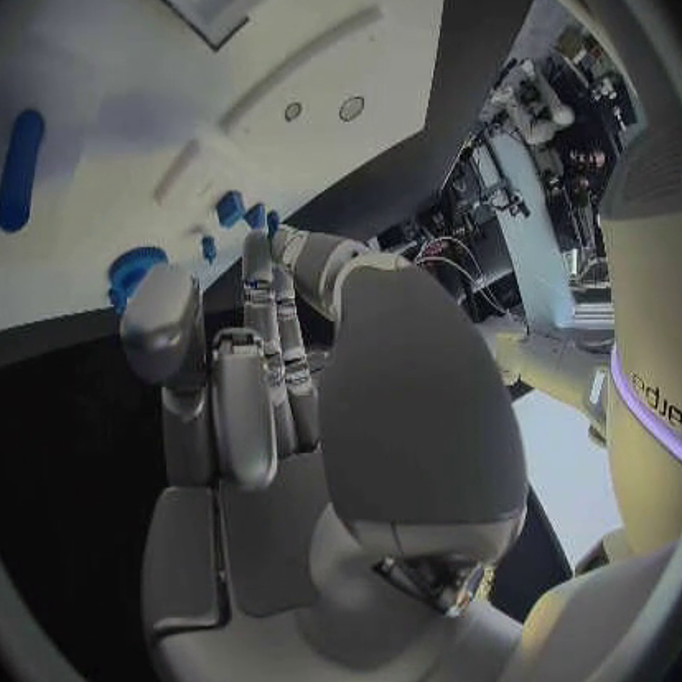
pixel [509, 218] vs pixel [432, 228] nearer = pixel [432, 228]
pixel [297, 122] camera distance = 0.13 meters
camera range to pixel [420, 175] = 0.35 meters
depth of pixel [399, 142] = 0.22 meters
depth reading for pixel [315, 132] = 0.15 meters
